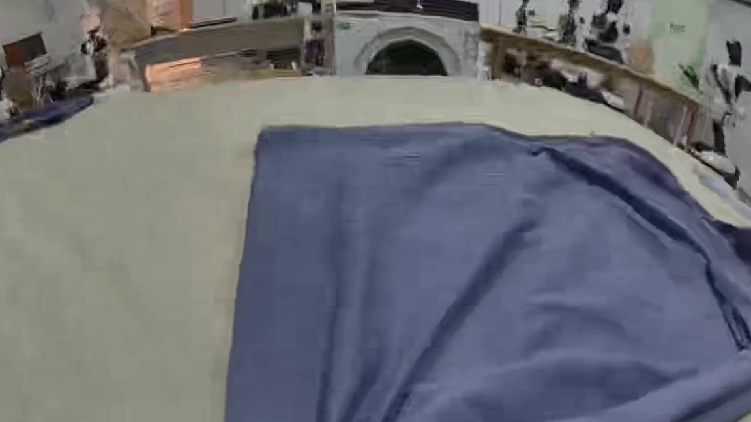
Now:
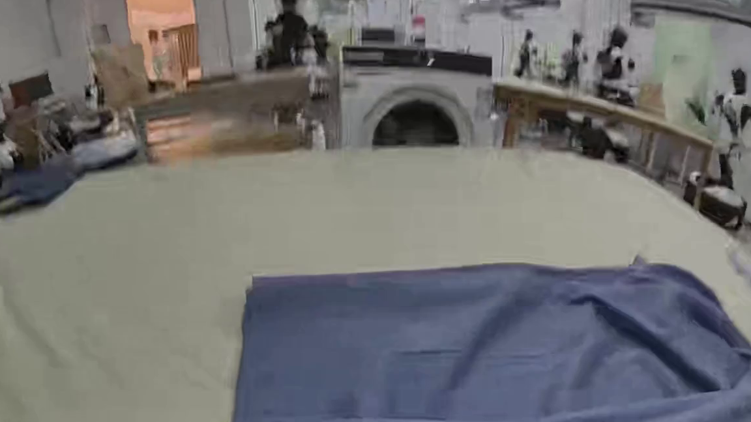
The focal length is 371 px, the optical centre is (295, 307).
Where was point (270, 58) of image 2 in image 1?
[266, 9]
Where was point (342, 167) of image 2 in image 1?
[337, 85]
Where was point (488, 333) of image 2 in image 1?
[458, 160]
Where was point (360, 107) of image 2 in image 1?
[353, 47]
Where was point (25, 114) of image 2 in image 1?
[19, 75]
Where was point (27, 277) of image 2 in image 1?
[50, 162]
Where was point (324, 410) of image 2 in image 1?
[322, 194]
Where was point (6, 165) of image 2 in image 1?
[2, 120]
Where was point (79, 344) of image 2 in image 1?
[106, 185]
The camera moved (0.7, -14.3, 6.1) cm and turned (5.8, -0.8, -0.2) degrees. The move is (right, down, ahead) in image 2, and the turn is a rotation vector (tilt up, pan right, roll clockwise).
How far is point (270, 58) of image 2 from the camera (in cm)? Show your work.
Match in image 1: (266, 9)
Lens distortion: too large to triangulate
Depth ~ 220.5 cm
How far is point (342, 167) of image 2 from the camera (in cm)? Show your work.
Match in image 1: (337, 85)
Lens distortion: too large to triangulate
Depth ~ 76.7 cm
